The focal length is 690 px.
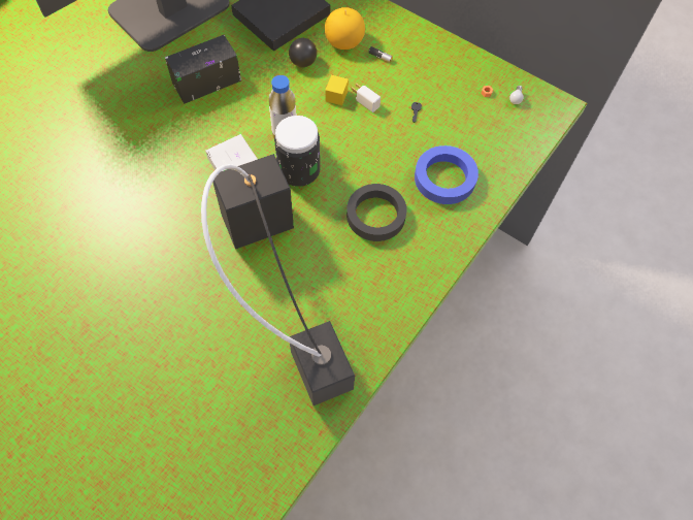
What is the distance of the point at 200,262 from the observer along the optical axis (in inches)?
46.76

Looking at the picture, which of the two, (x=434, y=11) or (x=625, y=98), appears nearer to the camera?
(x=434, y=11)

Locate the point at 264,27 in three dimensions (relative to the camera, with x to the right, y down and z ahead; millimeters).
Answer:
(-168, -475, 1405)

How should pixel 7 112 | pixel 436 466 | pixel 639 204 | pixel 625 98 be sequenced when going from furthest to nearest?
pixel 625 98, pixel 639 204, pixel 436 466, pixel 7 112

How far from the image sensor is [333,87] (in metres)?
1.33

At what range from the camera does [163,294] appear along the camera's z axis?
1.16 m

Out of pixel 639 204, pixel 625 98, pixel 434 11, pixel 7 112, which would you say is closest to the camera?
pixel 7 112

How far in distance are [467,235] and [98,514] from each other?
745mm

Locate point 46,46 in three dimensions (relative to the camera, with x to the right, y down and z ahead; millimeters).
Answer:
(-620, -441, 1406)

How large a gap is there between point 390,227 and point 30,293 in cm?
62.5

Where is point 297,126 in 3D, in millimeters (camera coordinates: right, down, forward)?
(-84, -229, 1183)

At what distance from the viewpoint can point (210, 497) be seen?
1012 millimetres

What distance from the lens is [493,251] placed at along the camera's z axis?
221.7cm

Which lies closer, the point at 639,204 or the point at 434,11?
the point at 434,11

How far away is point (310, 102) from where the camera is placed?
1354 millimetres

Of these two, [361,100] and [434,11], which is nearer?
[361,100]

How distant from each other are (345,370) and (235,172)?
36.7cm

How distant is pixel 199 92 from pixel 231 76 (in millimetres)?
70

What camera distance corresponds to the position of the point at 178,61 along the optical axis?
1.30 m

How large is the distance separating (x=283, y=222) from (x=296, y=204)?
7.0cm

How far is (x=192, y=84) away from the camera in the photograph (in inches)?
51.64

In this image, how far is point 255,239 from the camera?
3.935 ft

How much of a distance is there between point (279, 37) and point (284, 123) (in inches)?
11.90
